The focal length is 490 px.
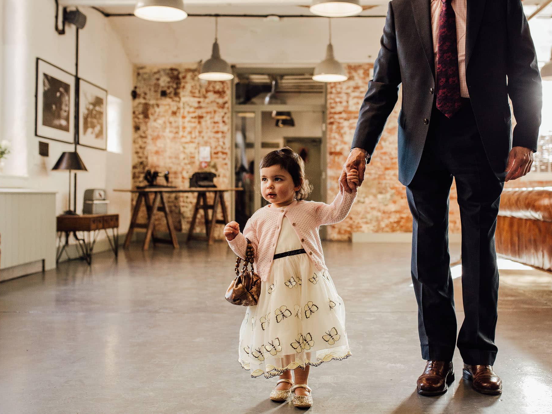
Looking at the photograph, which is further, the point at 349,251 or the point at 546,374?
the point at 349,251

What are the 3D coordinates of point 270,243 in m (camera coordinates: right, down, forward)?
(-0.02, 0.13, 1.76)

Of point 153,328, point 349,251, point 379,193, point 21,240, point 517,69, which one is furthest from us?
point 379,193

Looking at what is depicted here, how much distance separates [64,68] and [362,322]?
525cm

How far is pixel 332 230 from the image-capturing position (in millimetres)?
8842

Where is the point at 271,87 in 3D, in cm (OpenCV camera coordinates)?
(-8, -223, 919)

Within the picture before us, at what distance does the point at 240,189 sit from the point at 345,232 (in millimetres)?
2151

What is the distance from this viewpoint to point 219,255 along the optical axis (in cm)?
644

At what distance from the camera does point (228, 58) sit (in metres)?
8.75

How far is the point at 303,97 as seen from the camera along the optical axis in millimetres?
9177

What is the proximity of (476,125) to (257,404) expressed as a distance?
1240 mm

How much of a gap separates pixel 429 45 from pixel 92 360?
1.93 m

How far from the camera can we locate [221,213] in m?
8.83

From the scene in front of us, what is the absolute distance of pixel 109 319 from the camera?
301 cm

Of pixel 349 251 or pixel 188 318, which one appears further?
pixel 349 251

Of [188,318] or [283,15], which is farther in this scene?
[283,15]

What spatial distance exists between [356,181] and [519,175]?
581 mm

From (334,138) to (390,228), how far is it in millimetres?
1908

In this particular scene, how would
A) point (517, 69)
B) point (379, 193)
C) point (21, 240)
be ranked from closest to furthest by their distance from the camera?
point (517, 69) < point (21, 240) < point (379, 193)

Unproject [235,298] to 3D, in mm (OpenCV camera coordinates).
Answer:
(-138, 312, 1668)

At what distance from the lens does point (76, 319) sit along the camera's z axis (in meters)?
3.00

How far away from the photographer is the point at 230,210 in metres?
8.92

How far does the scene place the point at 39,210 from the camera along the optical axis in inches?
197
